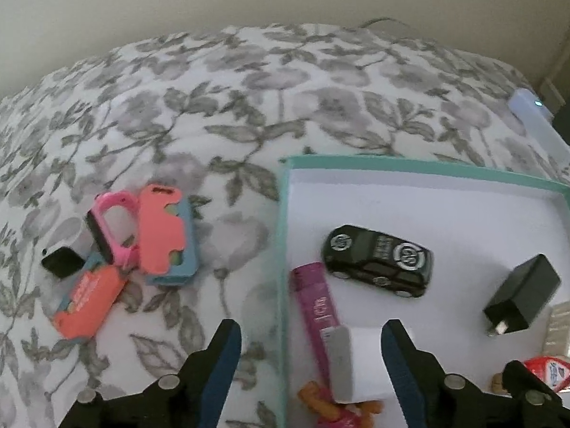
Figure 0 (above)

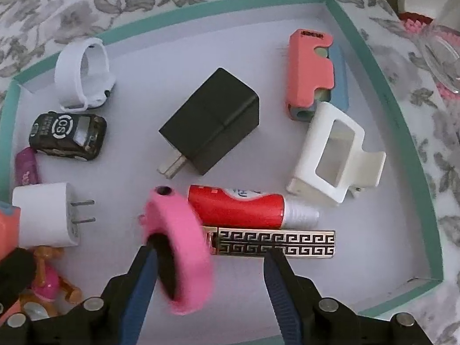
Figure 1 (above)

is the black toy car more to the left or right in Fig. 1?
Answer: Left
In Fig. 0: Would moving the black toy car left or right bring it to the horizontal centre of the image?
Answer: Left
